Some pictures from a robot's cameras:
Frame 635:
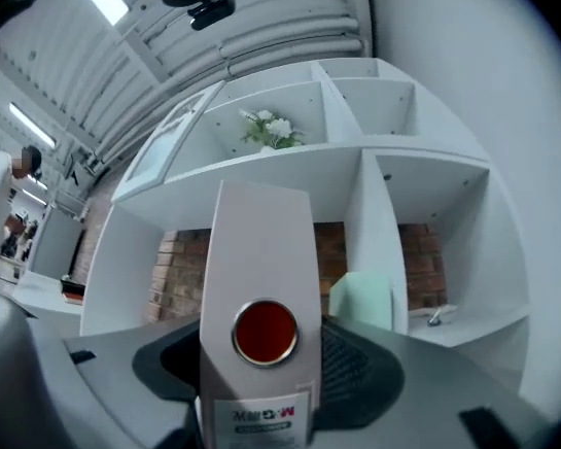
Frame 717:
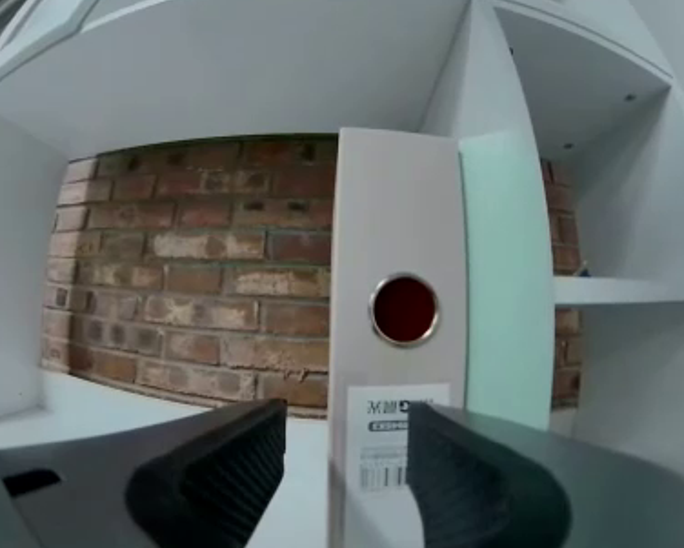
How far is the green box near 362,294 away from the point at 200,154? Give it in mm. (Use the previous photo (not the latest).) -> 530 mm
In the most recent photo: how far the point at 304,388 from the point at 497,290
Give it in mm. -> 340 mm
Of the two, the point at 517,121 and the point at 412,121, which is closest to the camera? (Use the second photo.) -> the point at 517,121
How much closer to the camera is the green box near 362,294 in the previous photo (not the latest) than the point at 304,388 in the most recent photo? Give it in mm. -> 304 mm
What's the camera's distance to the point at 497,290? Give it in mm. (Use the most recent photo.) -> 175 mm
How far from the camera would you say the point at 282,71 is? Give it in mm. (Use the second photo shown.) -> 274 mm
